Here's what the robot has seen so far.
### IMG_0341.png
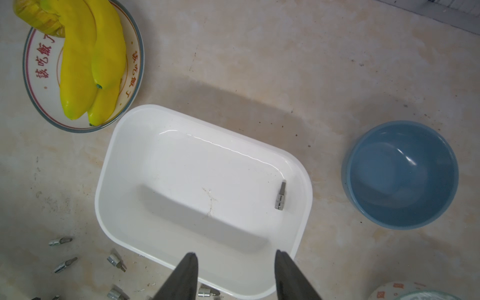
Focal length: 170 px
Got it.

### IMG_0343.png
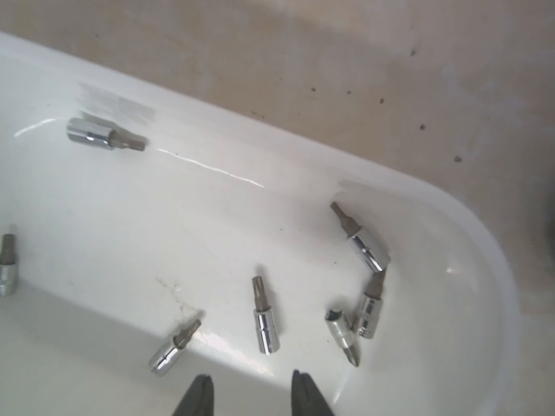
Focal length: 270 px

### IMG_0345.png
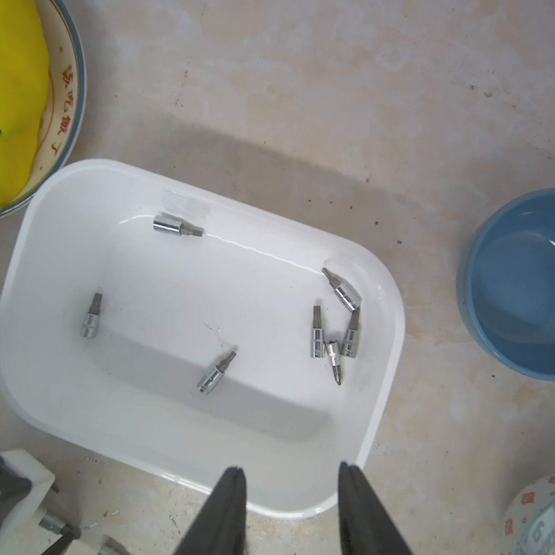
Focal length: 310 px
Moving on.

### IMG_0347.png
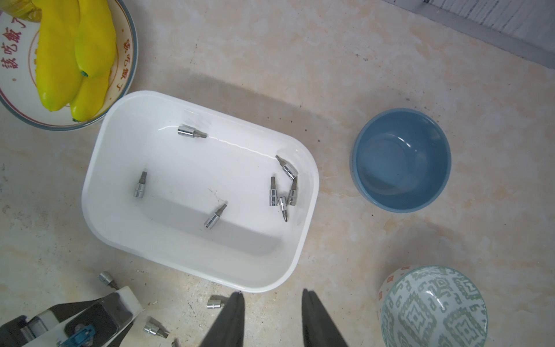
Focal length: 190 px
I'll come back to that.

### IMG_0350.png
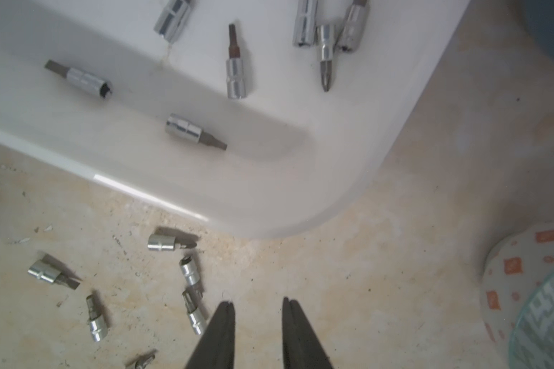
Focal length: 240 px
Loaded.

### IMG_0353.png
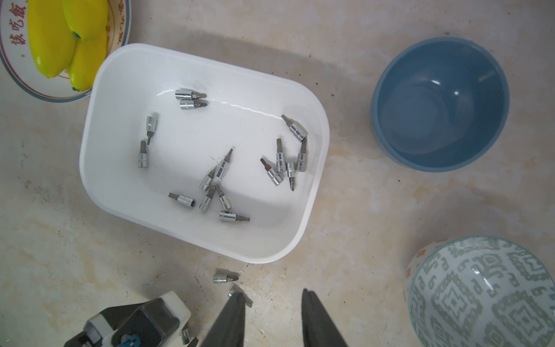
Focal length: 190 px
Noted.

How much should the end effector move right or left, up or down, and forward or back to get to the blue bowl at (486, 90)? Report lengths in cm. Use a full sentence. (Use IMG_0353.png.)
The fingertips will meet the blue bowl at (486, 90) after a gripper-frame move of 20.0 cm to the right, 7.8 cm up and 14.0 cm forward.
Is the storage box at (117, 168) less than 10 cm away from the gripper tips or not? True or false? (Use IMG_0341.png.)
False
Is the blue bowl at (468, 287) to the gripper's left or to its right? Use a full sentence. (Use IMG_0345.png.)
To grasp the blue bowl at (468, 287), the jaws have to slide right.
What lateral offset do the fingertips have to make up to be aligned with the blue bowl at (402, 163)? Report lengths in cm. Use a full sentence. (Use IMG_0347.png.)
The lateral shift required before the jaws line up with the blue bowl at (402, 163) is 17.6 cm to the right.
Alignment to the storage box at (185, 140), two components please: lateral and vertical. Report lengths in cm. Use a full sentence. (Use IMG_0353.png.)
You point straight at the storage box at (185, 140) after moving 11.9 cm to the left and 1.8 cm up.
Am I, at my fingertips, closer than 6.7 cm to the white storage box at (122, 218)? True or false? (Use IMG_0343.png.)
False
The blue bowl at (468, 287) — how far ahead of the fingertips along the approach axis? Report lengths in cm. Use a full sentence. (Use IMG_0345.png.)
The approach depth from the fingertips to the blue bowl at (468, 287) is about 12.1 cm.
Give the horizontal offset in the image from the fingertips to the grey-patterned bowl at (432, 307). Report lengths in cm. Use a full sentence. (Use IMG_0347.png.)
Laterally, the grey-patterned bowl at (432, 307) lies away from the gripper tips by 20.8 cm to the right.
